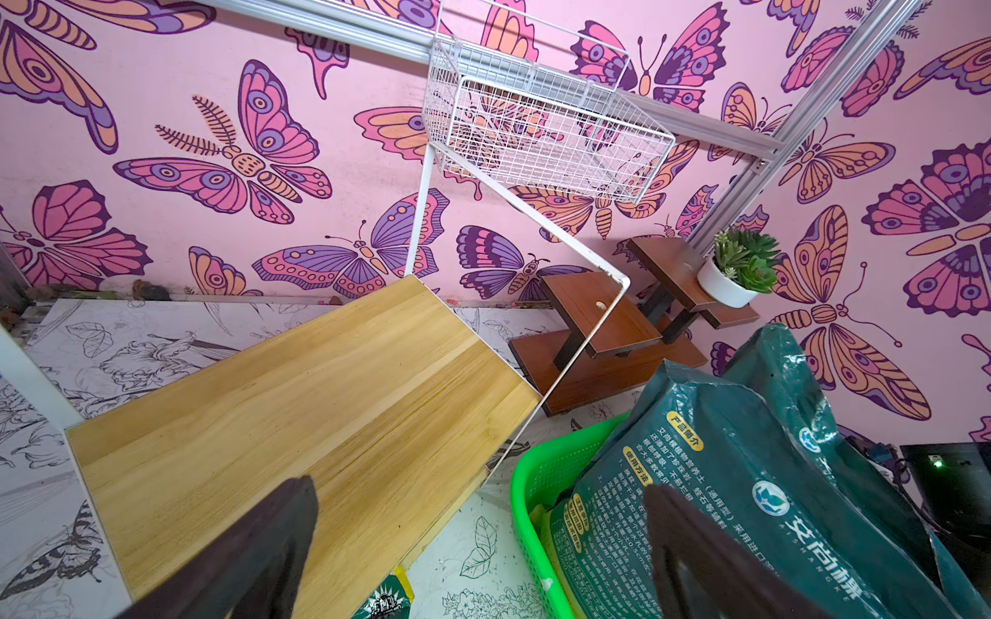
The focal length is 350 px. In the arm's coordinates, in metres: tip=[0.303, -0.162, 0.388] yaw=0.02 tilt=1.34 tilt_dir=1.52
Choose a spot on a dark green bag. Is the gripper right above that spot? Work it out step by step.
Dark green bag: at (751, 450)
Spot straight below the gripper: below the image
Offset right in the image ≈ 0.209 m
Offset up in the image ≈ 0.077 m
Image right, in the arm's axes = (cos(yaw), sin(yaw)) = (cos(0.02), sin(0.02)) = (1.000, 0.020)
Image up, in the arm's axes = (-sin(yaw), cos(yaw)) = (-0.020, 1.000)
Move = offset right * image right + offset up * image up = 0.209 * (1.000, 0.020) + 0.077 * (-0.020, 1.000) = (0.207, 0.081) m
Goal = tip + move = (0.303, -0.162) + (0.207, 0.081) = (0.510, -0.081) m
Length of the move = sqrt(0.207^2 + 0.081^2) = 0.222 m
Lined up (within 0.02 m)? 0.222 >= 0.02, so no
